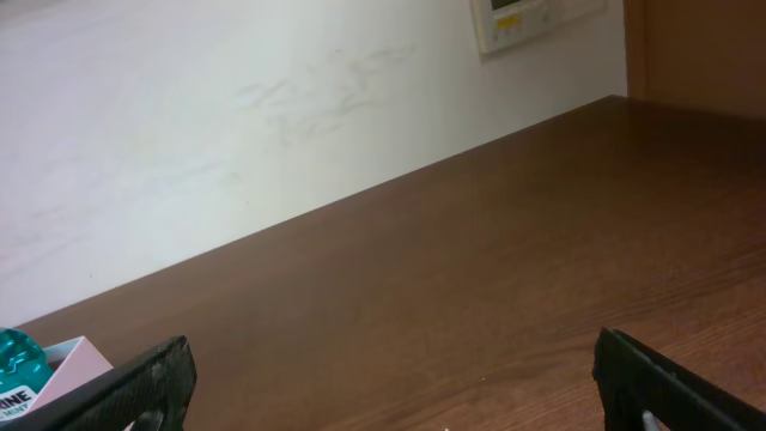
Input: If the gripper were to line up with the teal mouthwash bottle at (25,370), would it shift left or right? Answer in a sentence.
Output: In this image, the teal mouthwash bottle at (25,370) sits on the gripper's left.
Input: What's the remaining forward stroke to the teal mouthwash bottle at (25,370)? Report lengths in m. Answer in a sentence.
Output: The gripper's remaining advance to be level with the teal mouthwash bottle at (25,370) is 0.129 m.
